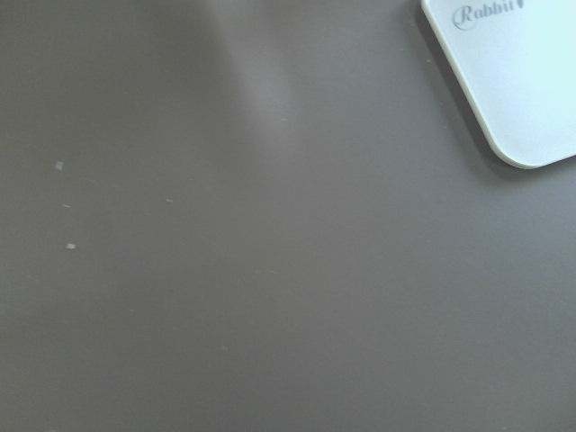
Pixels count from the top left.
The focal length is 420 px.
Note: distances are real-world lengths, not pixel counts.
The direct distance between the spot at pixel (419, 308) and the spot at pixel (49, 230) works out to 12 inches.
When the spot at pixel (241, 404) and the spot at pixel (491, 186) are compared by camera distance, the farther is the spot at pixel (491, 186).
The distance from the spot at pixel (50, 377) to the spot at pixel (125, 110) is 9 inches.
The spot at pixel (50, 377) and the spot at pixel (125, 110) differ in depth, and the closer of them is the spot at pixel (50, 377).
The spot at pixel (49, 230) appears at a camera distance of 13 inches.
